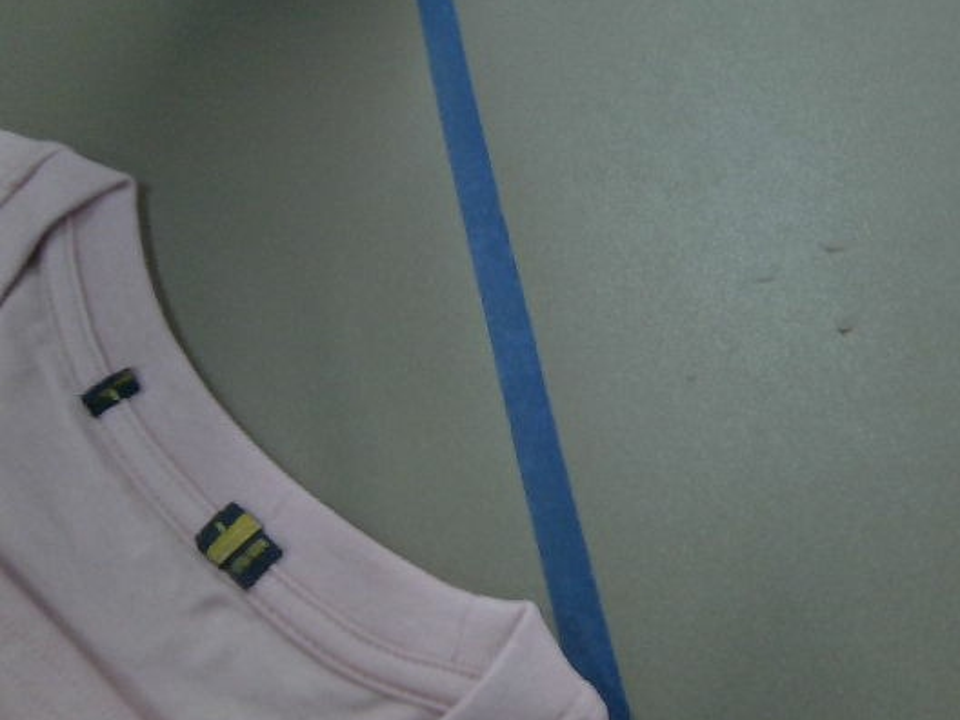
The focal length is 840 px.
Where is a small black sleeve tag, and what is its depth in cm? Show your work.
Pixel: (115, 388)
Endpoints: (86, 406), (136, 376)
Size in pixels = √((136 − 86)² + (406 − 376)²) = 58 px
Real size ≈ 1.3 cm
Distance from the camera = focal length × real size ÷ size in pixels = 840 × 1.3 ÷ 58 = 18.8 cm
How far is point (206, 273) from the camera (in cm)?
20.8
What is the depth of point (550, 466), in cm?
18.5
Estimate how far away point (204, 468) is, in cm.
18.9
